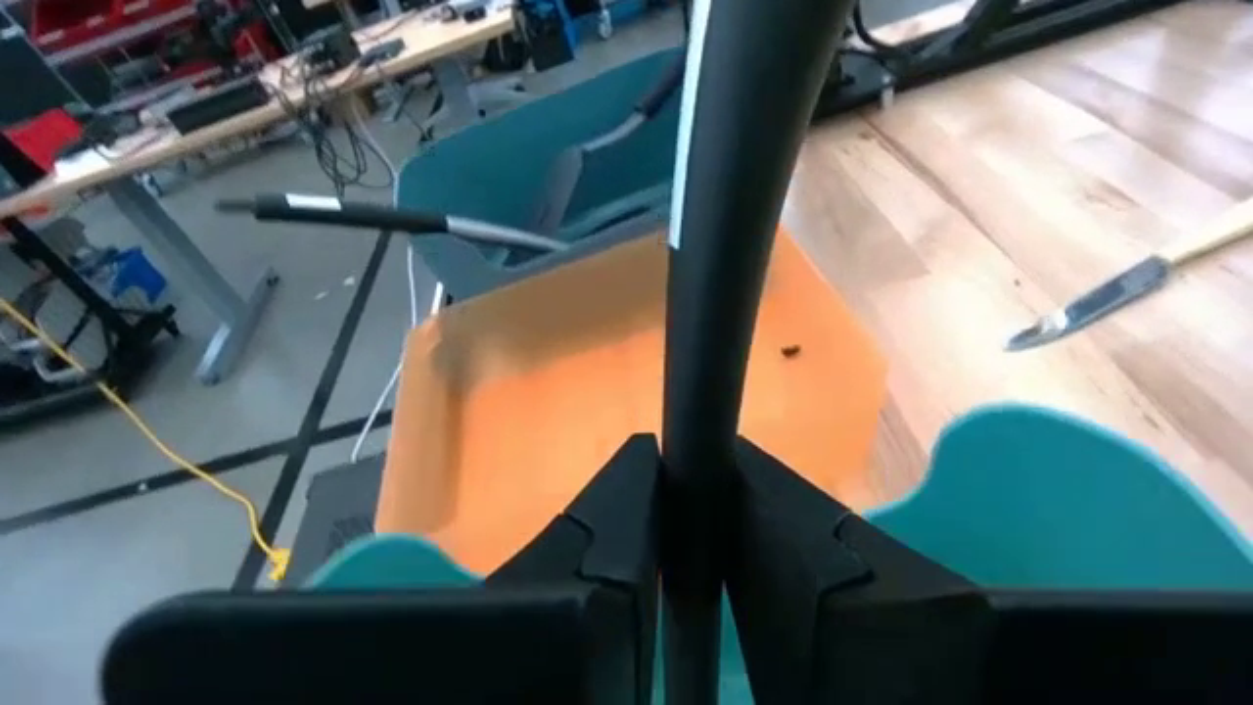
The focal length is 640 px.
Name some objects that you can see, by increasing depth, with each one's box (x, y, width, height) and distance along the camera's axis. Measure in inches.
- teal plastic bin: [311, 405, 942, 298]; 7.9 in
- black handled utensil: [215, 194, 353, 57]; 13.8 in
- knife with wooden handle: [1006, 198, 247, 153]; 14.2 in
- orange tray: [376, 233, 511, 341]; 17.5 in
- wooden desk: [783, 0, 470, 535]; 17.9 in
- black handled utensil: [534, 57, 149, 176]; 19.7 in
- teal plastic bin: [395, 49, 284, 251]; 21.2 in
- wooden desk: [0, 8, 513, 376]; 69.8 in
- black keyboard: [166, 76, 104, 59]; 69.8 in
- blue plastic object: [110, 247, 56, 57]; 112.4 in

